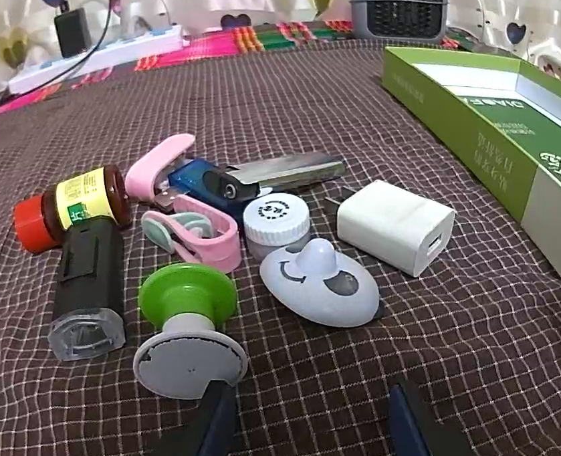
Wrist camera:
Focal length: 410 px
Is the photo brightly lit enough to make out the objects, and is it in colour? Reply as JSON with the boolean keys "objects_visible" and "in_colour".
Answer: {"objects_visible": true, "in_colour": true}
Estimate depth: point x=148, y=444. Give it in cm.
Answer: 10.5 centimeters.
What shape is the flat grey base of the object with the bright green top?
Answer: Round, like a disc
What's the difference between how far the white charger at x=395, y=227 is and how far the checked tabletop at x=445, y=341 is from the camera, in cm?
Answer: 2.4 centimeters.
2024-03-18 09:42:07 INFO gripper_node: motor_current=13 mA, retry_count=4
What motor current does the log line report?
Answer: 13 mA
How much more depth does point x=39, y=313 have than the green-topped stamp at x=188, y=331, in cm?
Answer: 4.5 centimeters.
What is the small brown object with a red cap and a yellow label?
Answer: A small bottle
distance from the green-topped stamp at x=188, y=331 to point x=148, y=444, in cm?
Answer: 3.9 centimeters.
